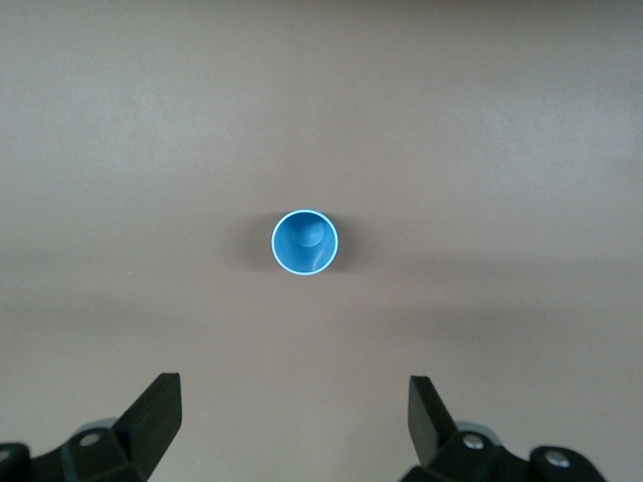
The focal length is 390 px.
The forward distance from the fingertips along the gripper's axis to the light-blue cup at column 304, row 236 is 15.8 inches.
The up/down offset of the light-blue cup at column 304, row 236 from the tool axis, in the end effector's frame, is 0.9 inches up.
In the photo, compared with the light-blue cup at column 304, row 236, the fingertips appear lower.
